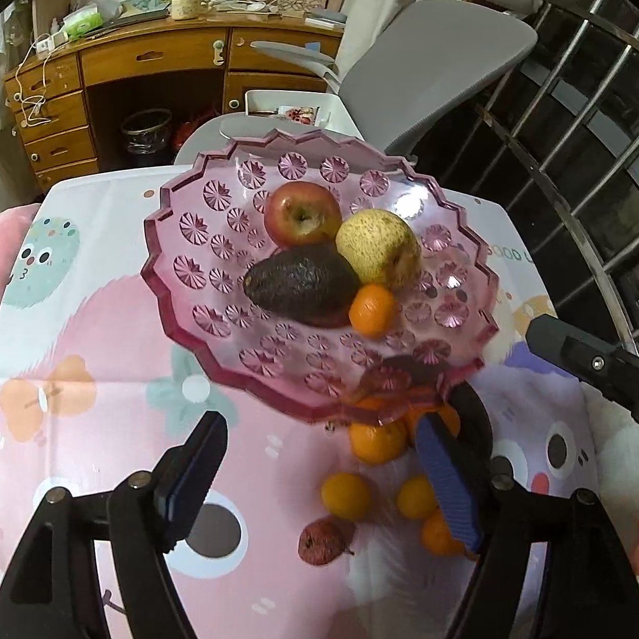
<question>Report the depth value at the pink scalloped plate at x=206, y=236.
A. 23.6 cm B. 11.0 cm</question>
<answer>A. 23.6 cm</answer>
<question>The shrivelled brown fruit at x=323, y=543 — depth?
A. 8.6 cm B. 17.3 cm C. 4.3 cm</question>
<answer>B. 17.3 cm</answer>
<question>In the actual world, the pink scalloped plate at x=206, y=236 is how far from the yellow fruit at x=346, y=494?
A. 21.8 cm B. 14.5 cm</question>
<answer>A. 21.8 cm</answer>
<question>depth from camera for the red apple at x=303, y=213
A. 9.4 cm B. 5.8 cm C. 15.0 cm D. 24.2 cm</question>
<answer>D. 24.2 cm</answer>
